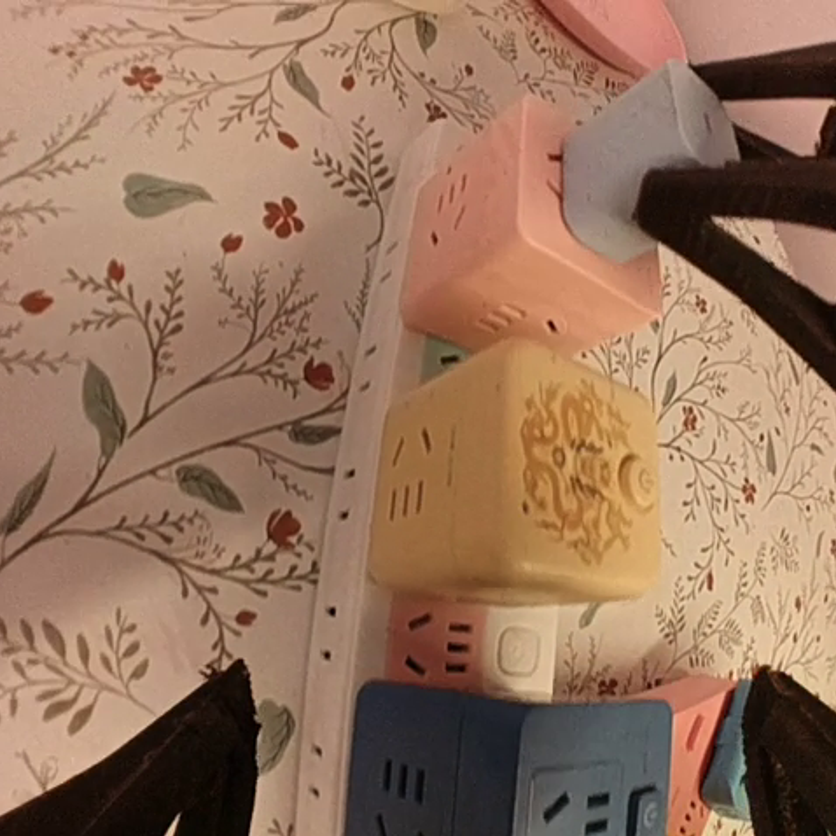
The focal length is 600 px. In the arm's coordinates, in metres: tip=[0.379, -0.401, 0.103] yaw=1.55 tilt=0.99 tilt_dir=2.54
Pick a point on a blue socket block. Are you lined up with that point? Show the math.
Blue socket block: at (452, 765)
Where the gripper would land if lowered straight down: (321, 667)
Error right in the picture ≈ 0.006 m
Error up in the picture ≈ -0.016 m
Picture right, in the arm's axes = (cos(yaw), sin(yaw)) = (cos(1.55), sin(1.55)) = (0.021, 1.000)
Picture up, in the arm's axes = (-sin(yaw), cos(yaw)) = (-1.000, 0.021)
Move = error right · picture right + error up · picture up = 0.006 · (0.021, 1.000) + (-0.016) · (-1.000, 0.021) = (0.016, 0.006) m
Target = tip + move = (0.379, -0.401) + (0.016, 0.006) = (0.395, -0.395) m
Length of the move = √(0.016² + 0.006²) = 0.017 m
Lined up (within 0.02 m)? 0.017 < 0.02, so yes
